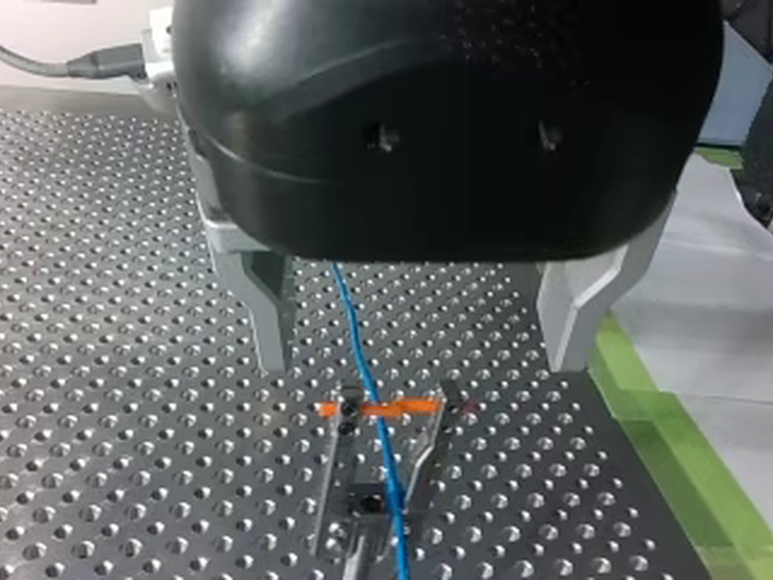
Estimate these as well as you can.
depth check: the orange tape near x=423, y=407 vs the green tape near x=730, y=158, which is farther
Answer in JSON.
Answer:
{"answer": "green tape"}
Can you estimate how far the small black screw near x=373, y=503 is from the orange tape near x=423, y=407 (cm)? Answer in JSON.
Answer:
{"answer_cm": 4.1}
